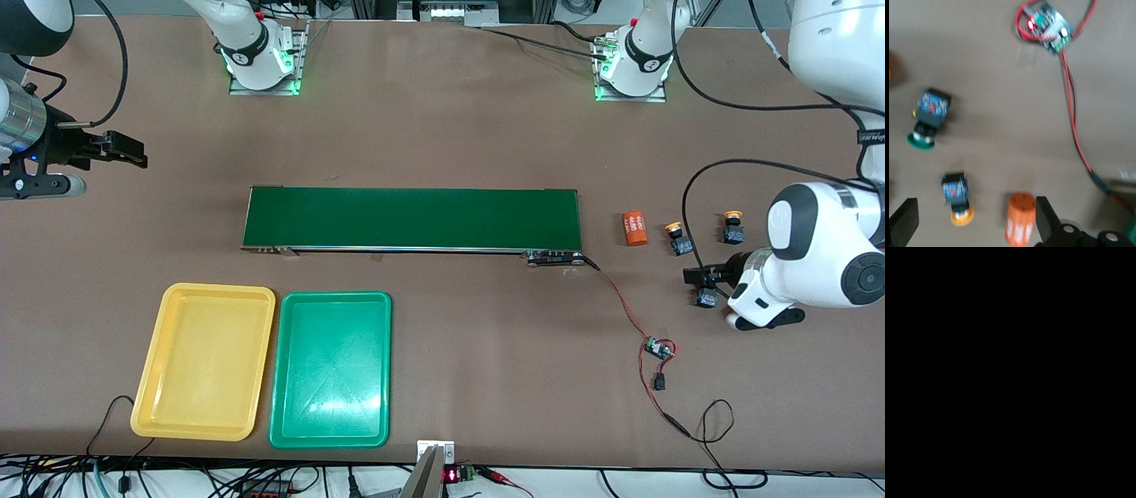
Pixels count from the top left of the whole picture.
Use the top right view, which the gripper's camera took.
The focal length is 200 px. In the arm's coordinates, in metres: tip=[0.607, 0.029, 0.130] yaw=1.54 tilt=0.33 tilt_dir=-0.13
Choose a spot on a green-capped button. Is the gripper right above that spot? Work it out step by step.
Green-capped button: pixel (927, 117)
Spot straight below the gripper: (986, 130)
Error right in the picture: about -0.073 m
Error up in the picture: about 0.032 m
Picture right, in the arm's axes = (cos(yaw), sin(yaw)) = (cos(1.54), sin(1.54)) = (0.031, 1.000)
Picture up, in the arm's axes = (-sin(yaw), cos(yaw)) = (-1.000, 0.031)
Move = error right * picture right + error up * picture up = -0.073 * (0.031, 1.000) + 0.032 * (-1.000, 0.031) = (-0.034, -0.072) m
New position = tip + move = (0.607, 0.029) + (-0.034, -0.072) = (0.573, -0.043) m
Distance to move = sqrt((-0.034)^2 + (-0.072)^2) = 0.080 m
Lined up (within 0.02 m)? 0.080 >= 0.02, so no
